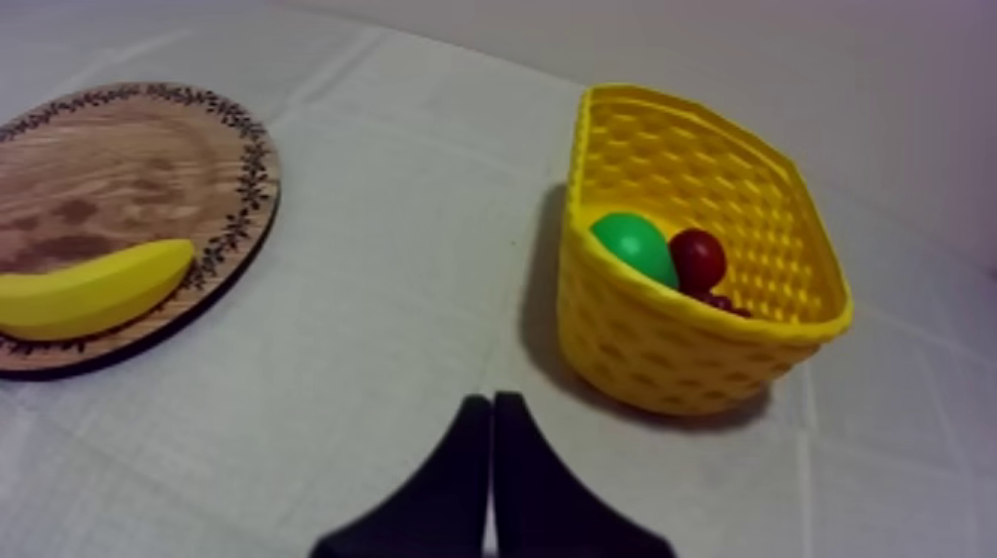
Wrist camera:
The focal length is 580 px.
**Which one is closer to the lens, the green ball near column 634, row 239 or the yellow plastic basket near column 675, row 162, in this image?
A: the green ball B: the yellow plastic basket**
A: the green ball

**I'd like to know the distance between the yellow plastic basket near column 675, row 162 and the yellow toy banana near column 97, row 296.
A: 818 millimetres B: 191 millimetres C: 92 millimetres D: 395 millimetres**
D: 395 millimetres

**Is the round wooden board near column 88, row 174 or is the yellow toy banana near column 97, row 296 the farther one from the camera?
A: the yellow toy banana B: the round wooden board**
B: the round wooden board

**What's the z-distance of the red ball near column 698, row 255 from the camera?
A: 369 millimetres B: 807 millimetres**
A: 369 millimetres

